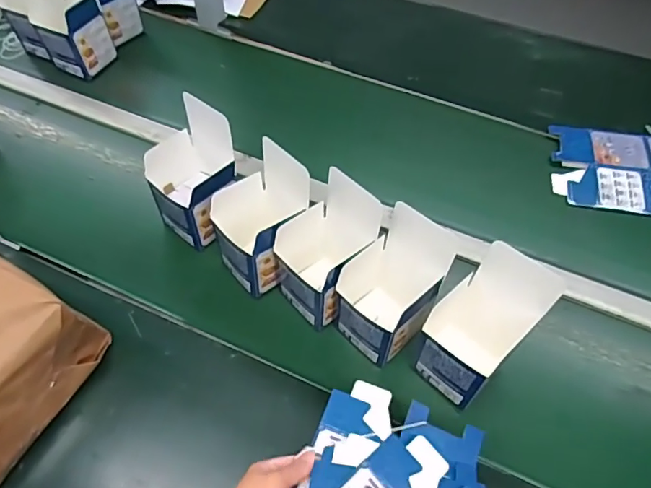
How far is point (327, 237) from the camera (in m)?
0.548
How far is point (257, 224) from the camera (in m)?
0.570
